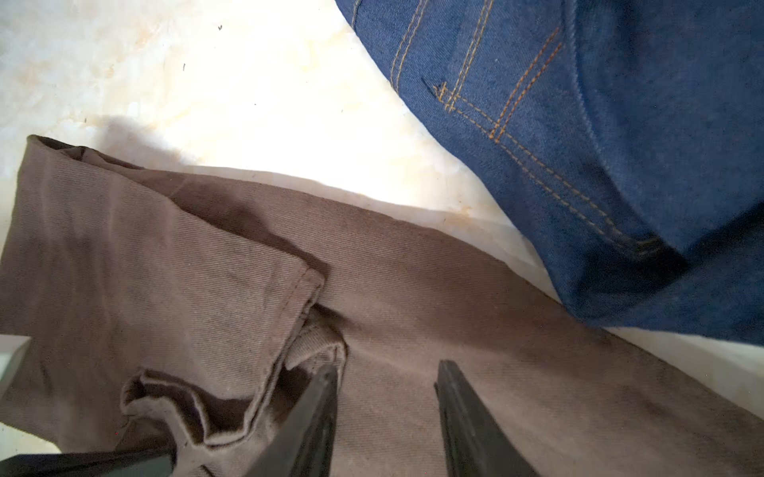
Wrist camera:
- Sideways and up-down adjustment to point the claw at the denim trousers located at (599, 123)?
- Translate 6.9 cm to the right and 8.0 cm up.
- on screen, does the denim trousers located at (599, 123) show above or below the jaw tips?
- The denim trousers located at (599, 123) appears above the jaw tips in the picture.
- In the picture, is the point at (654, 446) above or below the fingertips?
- In the picture, the point at (654, 446) is below the fingertips.
